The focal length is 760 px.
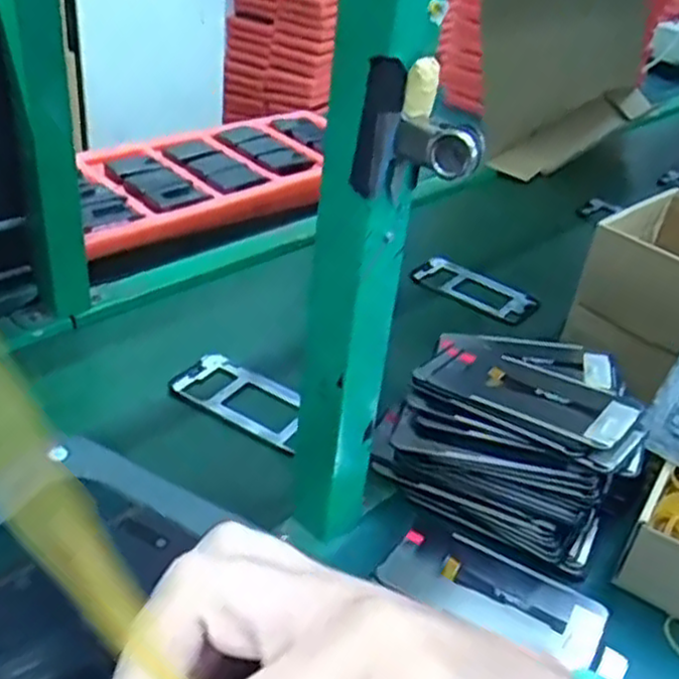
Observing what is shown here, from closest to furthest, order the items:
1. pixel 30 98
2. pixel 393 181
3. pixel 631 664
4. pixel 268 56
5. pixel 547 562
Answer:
pixel 393 181
pixel 631 664
pixel 547 562
pixel 30 98
pixel 268 56

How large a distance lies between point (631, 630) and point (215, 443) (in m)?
0.388

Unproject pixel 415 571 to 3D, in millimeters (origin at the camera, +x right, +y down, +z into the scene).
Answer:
(55, 168, 549)

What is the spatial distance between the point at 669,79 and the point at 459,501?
2037 millimetres

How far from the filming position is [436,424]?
1.987 ft

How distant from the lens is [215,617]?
6.83 inches

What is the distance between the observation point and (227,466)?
71.2 cm

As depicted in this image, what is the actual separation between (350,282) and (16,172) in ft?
1.589

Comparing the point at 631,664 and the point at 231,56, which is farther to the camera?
the point at 231,56

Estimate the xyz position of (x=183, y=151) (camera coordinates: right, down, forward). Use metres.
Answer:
(-0.217, -0.262, 1.065)

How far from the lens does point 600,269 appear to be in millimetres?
739

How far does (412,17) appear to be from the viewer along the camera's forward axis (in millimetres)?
383

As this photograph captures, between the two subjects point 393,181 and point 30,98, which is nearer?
point 393,181

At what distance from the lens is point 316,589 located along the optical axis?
0.630ft

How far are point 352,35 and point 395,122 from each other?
0.049 metres

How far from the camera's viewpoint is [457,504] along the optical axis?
0.615 m

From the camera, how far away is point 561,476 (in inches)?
22.14

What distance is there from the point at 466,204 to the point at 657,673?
843 mm

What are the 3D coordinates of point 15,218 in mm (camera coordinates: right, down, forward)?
(-338, -127, 799)

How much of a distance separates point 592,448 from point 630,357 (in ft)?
0.963

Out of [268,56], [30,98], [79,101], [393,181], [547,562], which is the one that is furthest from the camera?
[268,56]

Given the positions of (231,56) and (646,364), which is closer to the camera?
(646,364)

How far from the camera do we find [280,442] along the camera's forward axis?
0.702 metres
